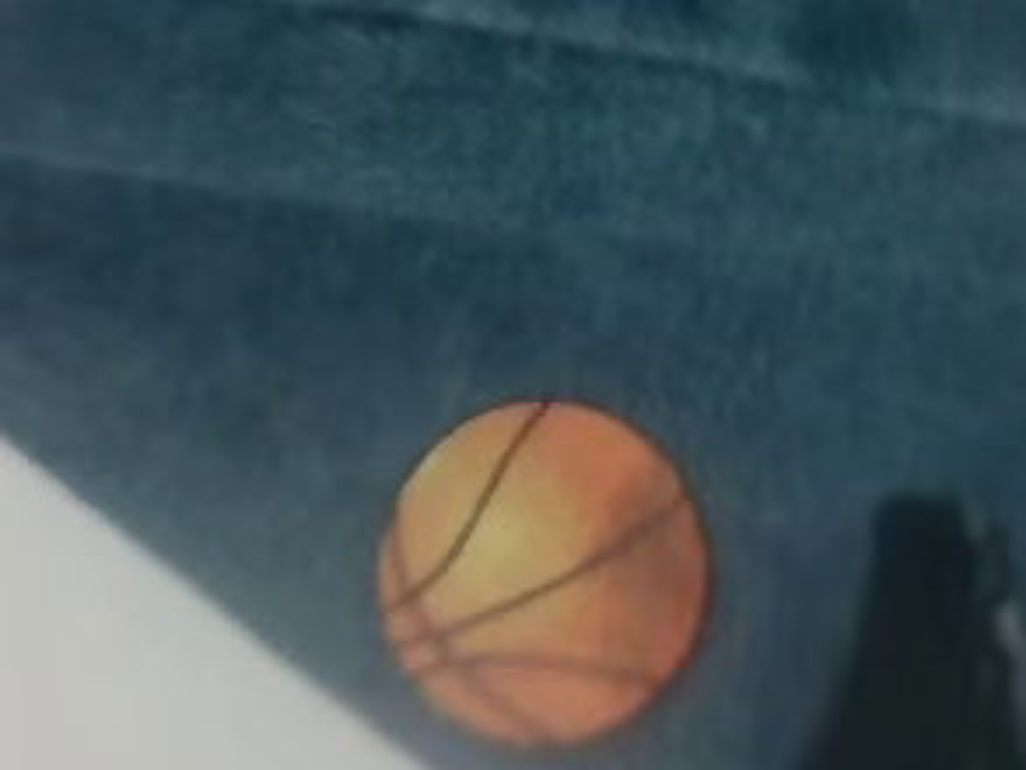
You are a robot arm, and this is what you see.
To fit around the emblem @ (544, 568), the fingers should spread 3.6 centimetres.
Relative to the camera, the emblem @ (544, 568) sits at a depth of 21.6 centimetres.
